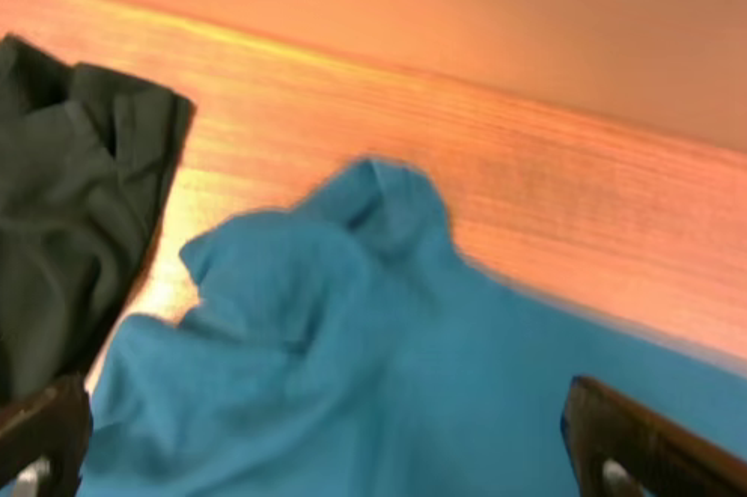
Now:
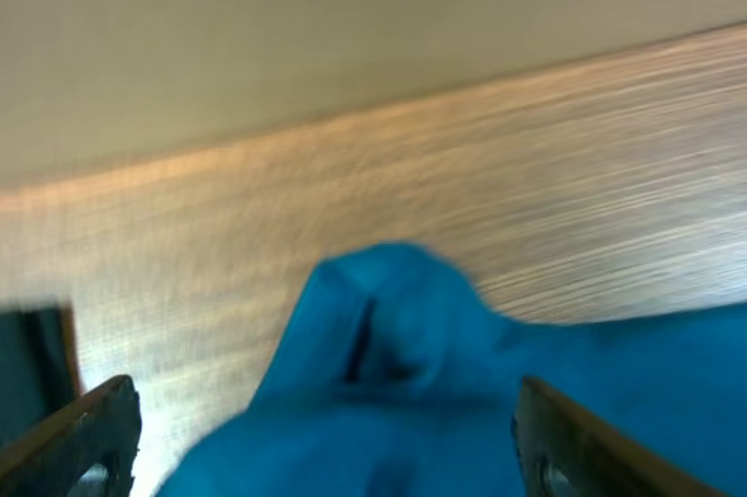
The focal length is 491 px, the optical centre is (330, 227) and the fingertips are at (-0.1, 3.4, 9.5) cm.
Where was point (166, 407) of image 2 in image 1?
[226, 195]
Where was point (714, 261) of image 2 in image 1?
[611, 284]
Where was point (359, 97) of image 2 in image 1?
[440, 68]
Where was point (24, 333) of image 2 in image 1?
[170, 107]
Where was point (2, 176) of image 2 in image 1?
[194, 7]
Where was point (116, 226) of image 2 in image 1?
[248, 75]
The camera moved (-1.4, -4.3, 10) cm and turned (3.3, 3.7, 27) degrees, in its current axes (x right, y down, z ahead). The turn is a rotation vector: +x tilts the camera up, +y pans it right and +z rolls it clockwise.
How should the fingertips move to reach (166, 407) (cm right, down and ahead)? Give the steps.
In image 1: (226, 195)
Lens distortion: small
Corrected for the turn = (226, 195) rotated by (-3.3, -3.7, -27) degrees = (197, 281)
Disparity in y = 281 - 407 = -126 px
Pixels from centre = 281 - 227 = 54 px
Depth = (focal length × move down - pixels from centre × move ahead) / disparity = (491 × (-4.3) - 54 × 10) / (-126) = (-2111.3 - 540) / (-126) = -2651.3 / (-126) = 21.0 cm
Right of the camera = (x - centre x) × depth / focal length = (166 - 330) × 21.0 / 491 = -7.0 cm
Down from the camera = (y - centre y) × depth / focal length = (407 - 227) × 21.0 / 491 = 7.7 cm
From the fingertips = (right, down, depth) - fingertips = (-7.0, 7.7, 21.0) - (-0.1, 3.4, 9.5) = (-6.9, 4.3, 11.5) cm
If I closed now, would that point be between the fingertips? no
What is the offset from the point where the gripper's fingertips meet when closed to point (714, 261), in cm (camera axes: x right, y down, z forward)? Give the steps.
In image 1: (611, 284)
Lens distortion: small
Corrected for the turn = (611, 284) rotated by (-3.3, -3.7, -27) degrees = (573, 187)
Disparity in x = 573 - 714 = -141 px
Pixels from centre = 573 - 330 = 243 px
Depth = (focal length × move right - pixels from centre × move ahead) / disparity = (491 × (-1.4) - 243 × 10) / (-141) = (-687.4 - 2430) / (-141) = -3117.4 / (-141) = 22.1 cm
Right of the camera ≈ 17.5 cm
Down from the camera ≈ 1.6 cm
From the fingertips = (right, down, depth) - fingertips = (17.5, 1.6, 22.1) - (-0.1, 3.4, 9.5) = (17.6, -1.8, 12.6) cm
If I closed now, would that point be between the fingertips? no
